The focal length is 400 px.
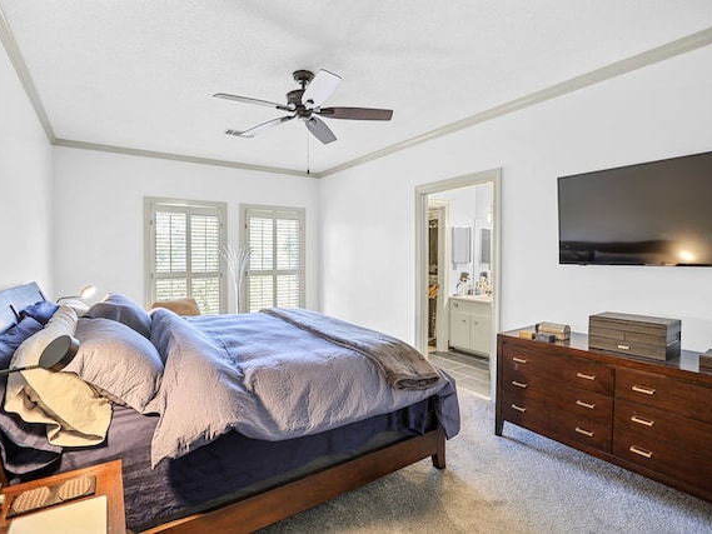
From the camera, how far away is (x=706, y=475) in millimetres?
2001

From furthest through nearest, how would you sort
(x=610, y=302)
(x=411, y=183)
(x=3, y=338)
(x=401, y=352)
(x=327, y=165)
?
1. (x=327, y=165)
2. (x=411, y=183)
3. (x=610, y=302)
4. (x=401, y=352)
5. (x=3, y=338)

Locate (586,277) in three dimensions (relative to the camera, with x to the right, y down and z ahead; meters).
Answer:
(1.67, 0.07, 2.93)

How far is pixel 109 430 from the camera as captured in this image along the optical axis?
5.13 feet

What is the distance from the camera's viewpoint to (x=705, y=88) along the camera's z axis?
7.77 ft

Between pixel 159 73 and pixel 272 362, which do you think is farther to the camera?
pixel 159 73

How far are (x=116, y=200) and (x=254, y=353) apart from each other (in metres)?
3.46

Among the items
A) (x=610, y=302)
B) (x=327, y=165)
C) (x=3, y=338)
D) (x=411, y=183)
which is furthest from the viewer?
(x=327, y=165)

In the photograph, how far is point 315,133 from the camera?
3.01 m

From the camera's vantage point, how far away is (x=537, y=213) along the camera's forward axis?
10.5ft

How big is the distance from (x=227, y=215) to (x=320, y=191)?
4.98ft

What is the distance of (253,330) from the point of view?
2.88m

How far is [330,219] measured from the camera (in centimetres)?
586

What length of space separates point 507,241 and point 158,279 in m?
4.04

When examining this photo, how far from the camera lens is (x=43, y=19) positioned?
210 cm

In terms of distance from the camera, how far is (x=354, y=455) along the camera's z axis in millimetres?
2139

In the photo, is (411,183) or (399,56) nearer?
(399,56)

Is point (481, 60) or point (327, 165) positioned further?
point (327, 165)

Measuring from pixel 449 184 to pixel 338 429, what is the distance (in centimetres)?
274

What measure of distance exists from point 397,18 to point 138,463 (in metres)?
2.45

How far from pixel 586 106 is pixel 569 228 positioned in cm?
87

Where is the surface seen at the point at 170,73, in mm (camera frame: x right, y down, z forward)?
(-1286, -1344, 2713)

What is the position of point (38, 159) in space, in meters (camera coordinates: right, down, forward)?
(-2.77, -0.94, 3.38)
